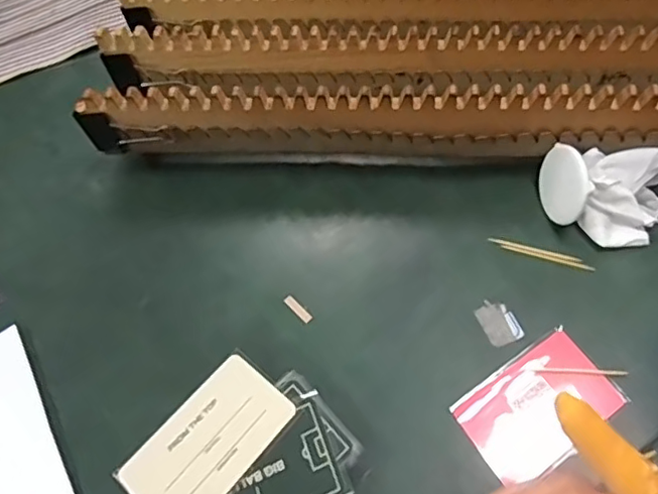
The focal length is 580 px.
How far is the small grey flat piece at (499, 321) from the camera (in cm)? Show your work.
Opposite edges: (484, 300), (510, 343)
Physical span: about 3.2 cm
Span in the image = sqrt((510 - 484)^2 + (343 - 300)^2) = 50 px
Depth = focal length * physical span / span in the image = 580 * 3.2 / 50 = 37.1 cm
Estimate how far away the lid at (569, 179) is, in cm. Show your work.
Opposite edges: (564, 143), (564, 226)
Physical span: about 5.6 cm
Span in the image = 226 - 143 = 83 px
Depth = focal length * physical span / span in the image = 580 * 5.6 / 83 = 39.1 cm
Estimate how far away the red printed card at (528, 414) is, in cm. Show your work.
Opposite edges: (479, 455), (595, 366)
Physical span: about 8.4 cm
Span in the image = sqrt((595 - 479)^2 + (455 - 366)^2) = 146 px
Depth = focal length * physical span / span in the image = 580 * 8.4 / 146 = 33.4 cm
